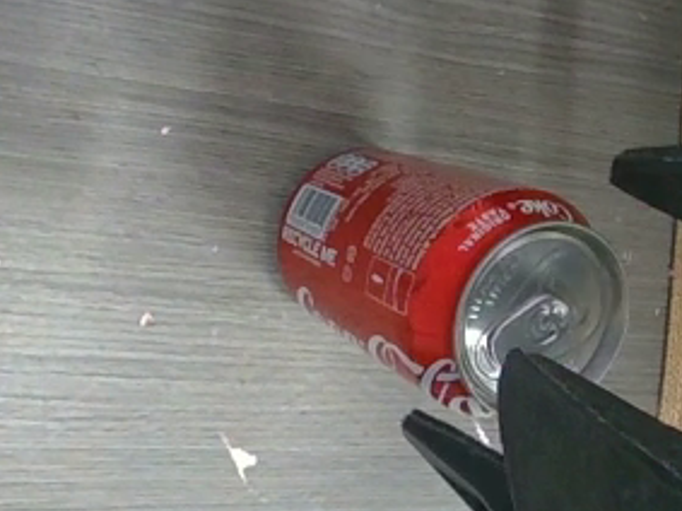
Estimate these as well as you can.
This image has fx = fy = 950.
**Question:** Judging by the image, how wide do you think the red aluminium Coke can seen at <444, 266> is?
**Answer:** roughly 60 mm

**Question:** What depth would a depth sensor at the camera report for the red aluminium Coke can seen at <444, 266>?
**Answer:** 244 mm, roughly.

